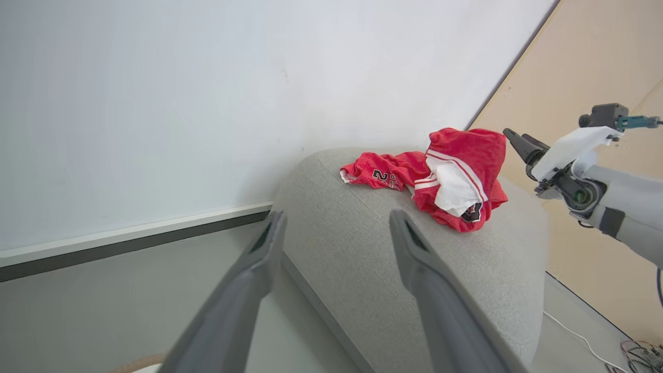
- What is the depth value of the seat located at <351, 249>?
- about 459 mm
- What is the depth value of the clothing located at <446, 175>?
- about 428 mm
- What is the depth value of pixel <561, 43>?
- about 1186 mm
